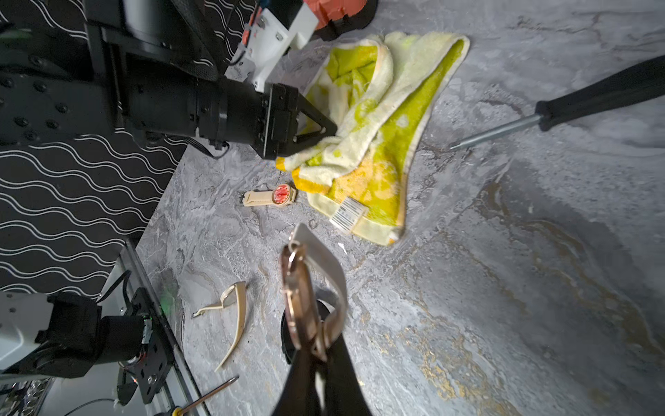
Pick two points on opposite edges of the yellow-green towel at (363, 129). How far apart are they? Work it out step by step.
True size ≈ 22.6 cm
Edge pixels: (333, 214), (398, 32)
Size in the image = √((398 − 333)² + (214 − 32)²) = 193 px
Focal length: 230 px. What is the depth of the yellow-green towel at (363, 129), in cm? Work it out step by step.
Depth = focal length × true size ÷ size in the image = 230 × 22.6 ÷ 193 = 26.9 cm
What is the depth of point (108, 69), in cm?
16.4
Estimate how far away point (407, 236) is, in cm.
22.1
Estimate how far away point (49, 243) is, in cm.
51.2
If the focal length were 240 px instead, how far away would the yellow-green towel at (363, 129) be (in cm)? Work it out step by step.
Depth = focal length × true size ÷ size in the image = 240 × 22.6 ÷ 193 = 28.1 cm
